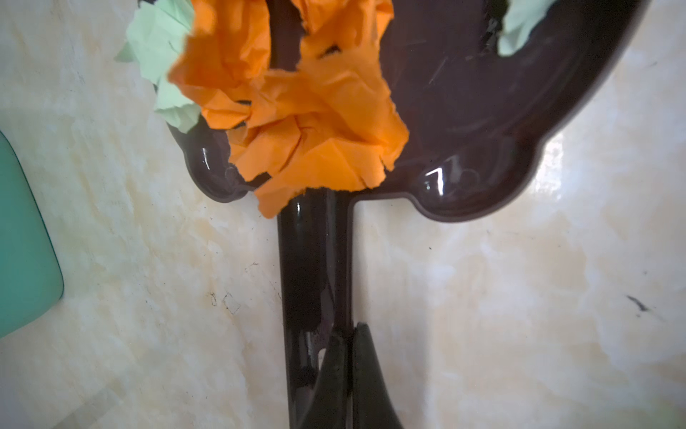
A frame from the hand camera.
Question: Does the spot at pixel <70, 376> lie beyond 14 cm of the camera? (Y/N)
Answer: Y.

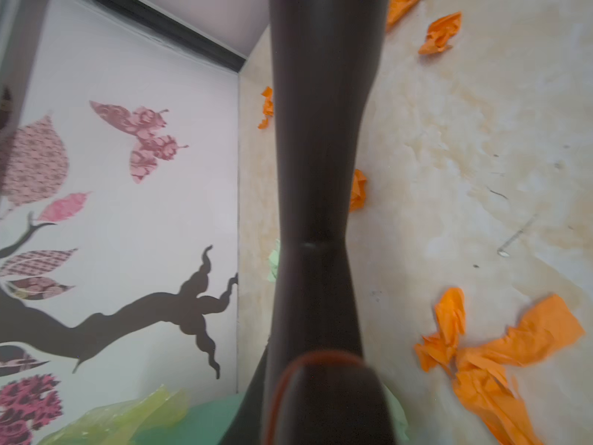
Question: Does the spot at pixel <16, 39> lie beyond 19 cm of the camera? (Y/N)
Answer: Y.

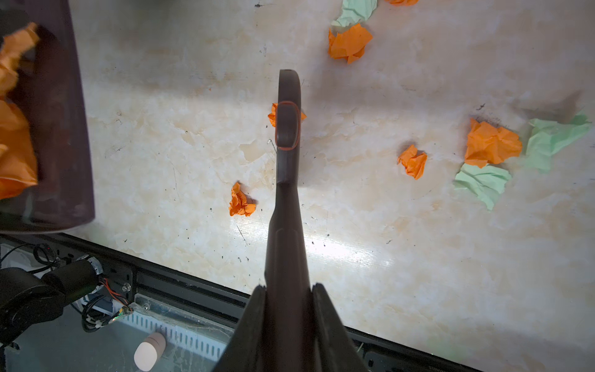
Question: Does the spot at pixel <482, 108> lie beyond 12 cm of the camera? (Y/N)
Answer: Y.

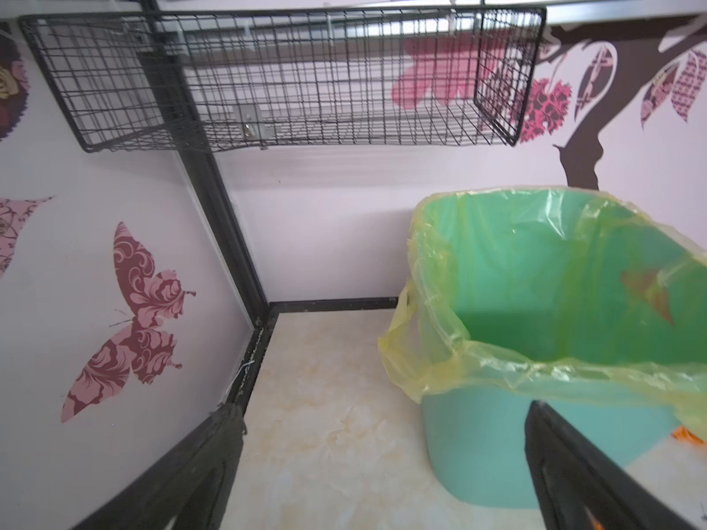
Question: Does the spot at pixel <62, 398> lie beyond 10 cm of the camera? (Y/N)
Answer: Y.

